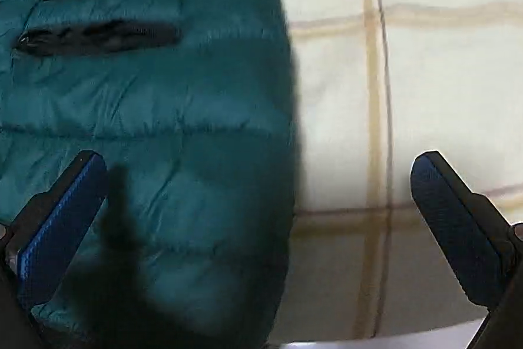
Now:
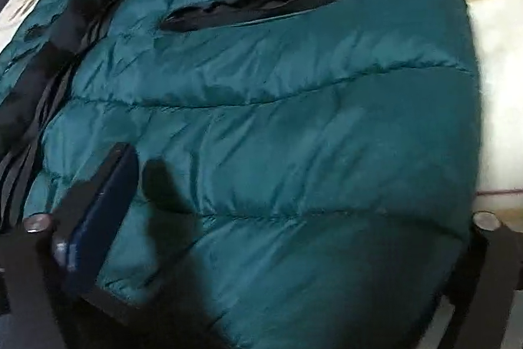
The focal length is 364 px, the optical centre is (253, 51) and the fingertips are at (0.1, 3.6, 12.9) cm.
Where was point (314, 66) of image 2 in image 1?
[152, 112]
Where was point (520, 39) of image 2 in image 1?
[340, 80]
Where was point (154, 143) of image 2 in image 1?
[19, 169]
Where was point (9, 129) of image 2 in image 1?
out of view
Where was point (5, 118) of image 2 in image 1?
out of view
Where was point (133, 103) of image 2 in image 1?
out of view
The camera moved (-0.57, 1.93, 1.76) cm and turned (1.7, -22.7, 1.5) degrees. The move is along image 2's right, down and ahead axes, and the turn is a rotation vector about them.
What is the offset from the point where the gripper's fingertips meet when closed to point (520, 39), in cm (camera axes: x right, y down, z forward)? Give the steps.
Match in image 1: (340, 80)
Lens distortion: noticeable, but triangulation still works here
Corrected for the turn = (340, 80) rotated by (-1.7, 22.7, -1.5) degrees = (521, 93)
Disparity in y = 93 - 39 = 54 px
Pixels from centre = 93 - 51 = 42 px
Depth = (focal length * move down - pixels from centre * move ahead) / disparity = (364 * 1.93 - 42 * 1.76) / 54 = (702.52 - 73.92) / 54 = 628.6 / 54 = 11.6 cm
Right of the camera: about 10.6 cm
Down from the camera: about -0.5 cm
Offset = (right, down, depth) - fingertips = (10.6, -0.5, 11.6) - (0.1, 3.6, 12.9) = (10.5, -4.1, -1.3) cm
Between the fingers? no
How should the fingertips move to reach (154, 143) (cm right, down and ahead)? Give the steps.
Match in image 1: (19, 169)
Lens distortion: too large to triangulate
Depth by eye: about 13.8 cm
Right of the camera: about -3.9 cm
Down from the camera: about 3.7 cm
Offset = (right, down, depth) - fingertips = (-3.9, 3.7, 13.8) - (0.1, 3.6, 12.9) = (-4.0, 0.1, 0.9) cm
Between the fingers? maybe
